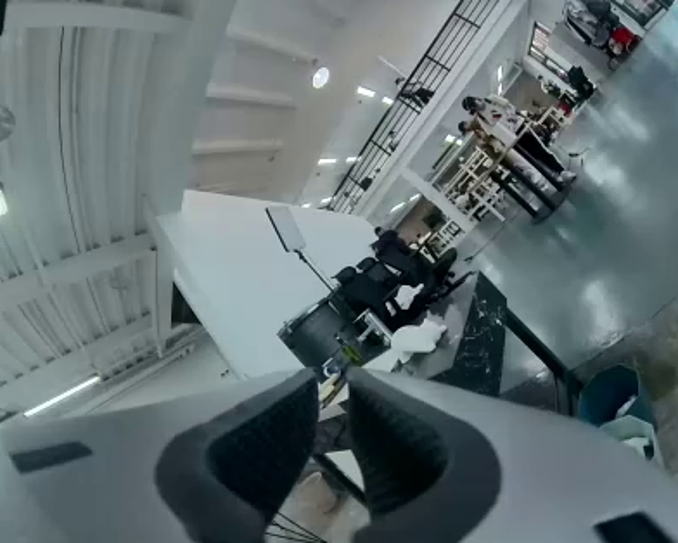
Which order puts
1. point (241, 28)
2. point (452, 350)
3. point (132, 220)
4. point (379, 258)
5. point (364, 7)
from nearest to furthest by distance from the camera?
point (452, 350)
point (132, 220)
point (379, 258)
point (241, 28)
point (364, 7)

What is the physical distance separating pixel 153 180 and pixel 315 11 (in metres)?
5.84

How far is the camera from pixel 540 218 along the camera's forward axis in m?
2.54

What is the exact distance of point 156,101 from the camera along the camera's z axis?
4.438 ft

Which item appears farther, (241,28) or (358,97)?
(358,97)

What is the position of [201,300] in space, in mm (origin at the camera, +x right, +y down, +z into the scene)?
(-1146, 257, 2033)

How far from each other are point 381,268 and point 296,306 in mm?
1695

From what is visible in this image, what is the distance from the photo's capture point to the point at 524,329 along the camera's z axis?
888 millimetres

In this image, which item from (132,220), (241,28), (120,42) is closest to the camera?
(120,42)

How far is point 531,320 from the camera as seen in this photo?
1574mm

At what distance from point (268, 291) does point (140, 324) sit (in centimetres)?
264.7

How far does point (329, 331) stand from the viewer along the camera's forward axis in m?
2.48

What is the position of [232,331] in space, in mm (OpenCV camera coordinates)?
(-857, 497, 2019)

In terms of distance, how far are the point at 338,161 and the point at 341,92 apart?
210.7 cm

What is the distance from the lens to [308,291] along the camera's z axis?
9.543 feet

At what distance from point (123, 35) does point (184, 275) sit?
1857 millimetres

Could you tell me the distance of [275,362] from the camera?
6.867 feet

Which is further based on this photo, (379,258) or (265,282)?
(379,258)

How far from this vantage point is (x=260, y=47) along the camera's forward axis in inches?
173.96

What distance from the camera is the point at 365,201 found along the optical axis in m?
7.31

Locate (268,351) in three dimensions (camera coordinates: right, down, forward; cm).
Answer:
(-57.7, 67.9, 211.1)

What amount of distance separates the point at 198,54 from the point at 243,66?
15.955 feet

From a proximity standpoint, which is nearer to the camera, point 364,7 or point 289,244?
point 289,244
